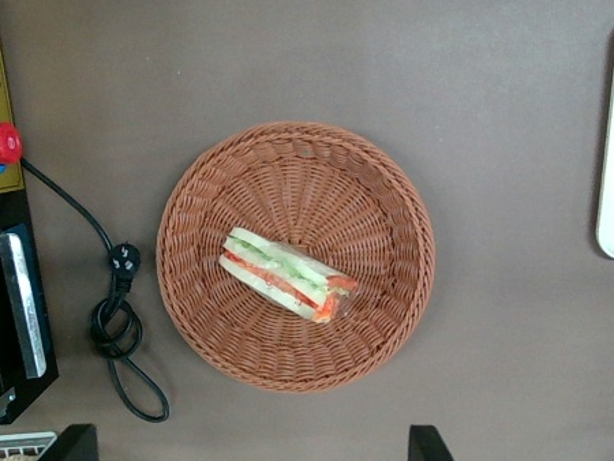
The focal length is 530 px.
Query: From this vantage point, how far off is the spot at (x=603, y=373)? Measure in centimeters.
Result: 63.5
Query: From this vantage point, how far off is the spot at (x=225, y=450)? Measure in centimeters.
Result: 65.5
Query: From this vantage point, how far off is the spot at (x=364, y=394)? Measure in centimeters.
Result: 64.1
Query: From this vantage point, how far off is the spot at (x=524, y=254)? Measure in centimeters.
Result: 61.0
